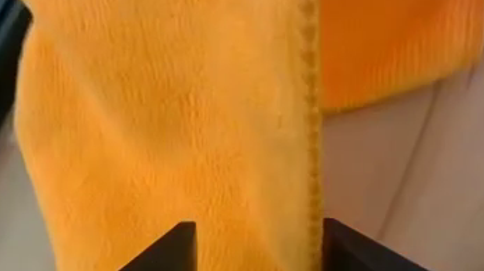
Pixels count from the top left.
Question: For the yellow towel at column 168, row 114, what's the left/right correction for the gripper? Tell me briefly.
Answer: Close to 23 millimetres to the left.

Question: Is the yellow towel at column 168, row 114 still farther away than 71 millimetres along the line the tool tip is pointing? Answer yes or no.
Answer: no

